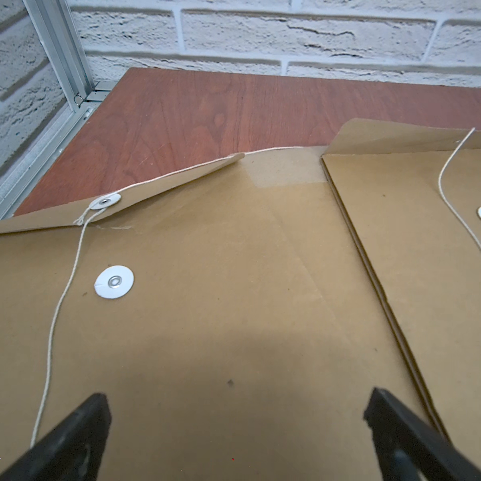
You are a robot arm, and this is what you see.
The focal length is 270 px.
<question>Compared with the jaws, is the round white button @ column 114, row 281 on the left or the right?</question>
<answer>left</answer>
<question>Would the round white button @ column 114, row 281 remain out ahead of the end effector after it moves 2.2in forward?</question>
<answer>yes</answer>
